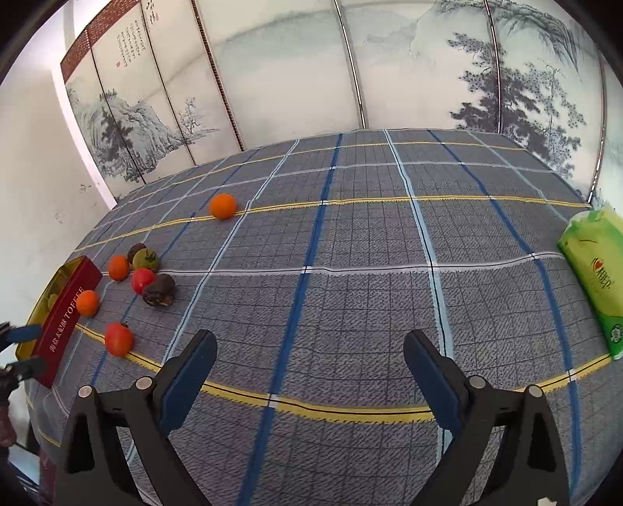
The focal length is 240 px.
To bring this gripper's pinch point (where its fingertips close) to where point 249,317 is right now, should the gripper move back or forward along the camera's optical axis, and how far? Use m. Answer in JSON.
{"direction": "forward", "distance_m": 0.047}

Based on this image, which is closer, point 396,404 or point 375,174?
point 396,404

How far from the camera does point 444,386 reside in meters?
0.065

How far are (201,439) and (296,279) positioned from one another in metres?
0.143

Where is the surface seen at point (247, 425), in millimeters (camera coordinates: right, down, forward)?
(-38, 96, 116)

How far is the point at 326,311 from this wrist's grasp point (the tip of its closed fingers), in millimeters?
37

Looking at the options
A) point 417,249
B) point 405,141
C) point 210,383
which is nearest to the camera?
point 210,383

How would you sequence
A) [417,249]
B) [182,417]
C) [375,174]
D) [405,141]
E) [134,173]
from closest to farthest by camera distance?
1. [182,417]
2. [417,249]
3. [375,174]
4. [405,141]
5. [134,173]

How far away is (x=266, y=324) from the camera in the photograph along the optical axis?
0.169m

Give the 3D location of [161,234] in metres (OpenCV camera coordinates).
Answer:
(-0.240, -0.048, 0.331)

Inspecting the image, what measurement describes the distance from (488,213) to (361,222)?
14.4cm

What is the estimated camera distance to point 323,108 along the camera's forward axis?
71.9 cm

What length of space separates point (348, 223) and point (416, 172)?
0.147m

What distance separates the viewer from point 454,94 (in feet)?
1.663

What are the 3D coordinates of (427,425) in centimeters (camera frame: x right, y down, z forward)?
(6.1, 8.4, 9.3)

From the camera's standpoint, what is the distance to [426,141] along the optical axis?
1.239 ft

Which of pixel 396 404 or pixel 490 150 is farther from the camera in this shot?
pixel 490 150

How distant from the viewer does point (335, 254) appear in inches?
8.08

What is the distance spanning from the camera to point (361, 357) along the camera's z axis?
13.3 centimetres

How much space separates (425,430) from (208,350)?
0.117 metres

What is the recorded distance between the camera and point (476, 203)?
0.702 ft

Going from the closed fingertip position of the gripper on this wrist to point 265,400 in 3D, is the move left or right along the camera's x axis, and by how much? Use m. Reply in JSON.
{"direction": "left", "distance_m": 0.028}

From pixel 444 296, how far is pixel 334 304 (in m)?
0.080

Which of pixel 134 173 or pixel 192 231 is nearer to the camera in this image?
pixel 192 231

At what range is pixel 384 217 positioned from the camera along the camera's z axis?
0.747ft

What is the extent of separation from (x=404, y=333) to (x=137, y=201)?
0.769m

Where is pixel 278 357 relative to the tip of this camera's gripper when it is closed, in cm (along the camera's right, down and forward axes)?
(-2.2, 2.4, 1.7)
